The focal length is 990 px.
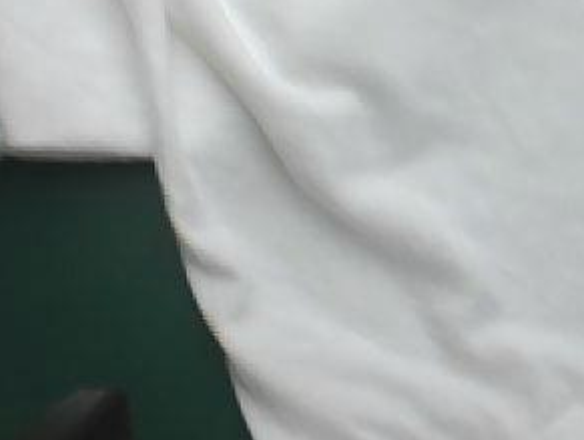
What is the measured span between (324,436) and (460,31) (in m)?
0.144

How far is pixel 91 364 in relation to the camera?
331 mm

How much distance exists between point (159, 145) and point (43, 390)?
87mm

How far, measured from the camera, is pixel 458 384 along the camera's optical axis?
0.318 m

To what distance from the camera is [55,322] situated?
0.333m

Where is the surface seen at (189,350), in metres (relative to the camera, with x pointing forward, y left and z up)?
(0.331, 0.033, -0.043)

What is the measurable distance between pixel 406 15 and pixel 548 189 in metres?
0.078

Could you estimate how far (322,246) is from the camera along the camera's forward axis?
1.073 ft

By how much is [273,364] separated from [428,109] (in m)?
0.099

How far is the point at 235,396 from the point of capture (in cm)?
32.9

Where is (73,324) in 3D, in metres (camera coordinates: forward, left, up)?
(0.333, 0.070, -0.034)

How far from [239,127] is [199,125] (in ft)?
0.044

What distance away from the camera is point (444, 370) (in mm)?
320

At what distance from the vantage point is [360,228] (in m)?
0.324

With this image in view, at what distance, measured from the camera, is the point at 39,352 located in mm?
332

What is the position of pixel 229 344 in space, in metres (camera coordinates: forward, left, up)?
(0.327, 0.020, -0.040)

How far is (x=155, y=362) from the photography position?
1.084 ft

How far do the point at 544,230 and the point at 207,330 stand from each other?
0.117 meters
